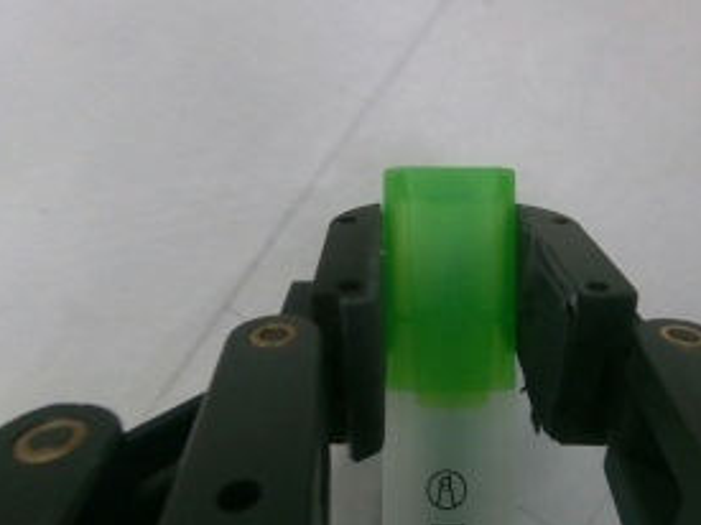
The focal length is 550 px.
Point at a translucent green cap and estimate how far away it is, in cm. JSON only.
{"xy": [449, 205], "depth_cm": 10.1}
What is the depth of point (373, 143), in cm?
13.1
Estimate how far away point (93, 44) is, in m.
0.133
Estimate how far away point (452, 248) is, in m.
0.101
